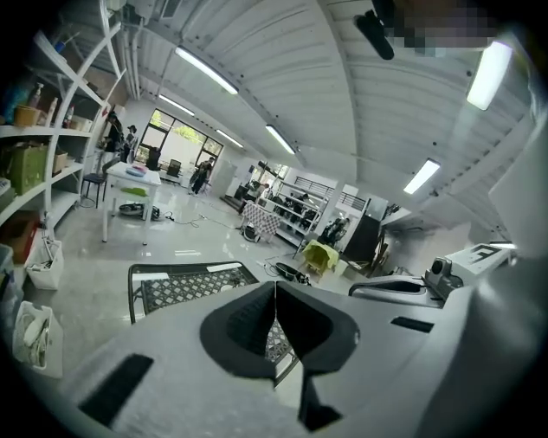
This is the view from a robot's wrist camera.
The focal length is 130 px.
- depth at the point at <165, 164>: 13 feet
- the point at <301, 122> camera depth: 8 feet
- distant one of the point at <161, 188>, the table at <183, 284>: the point at <161, 188>
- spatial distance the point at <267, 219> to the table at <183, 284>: 8 feet
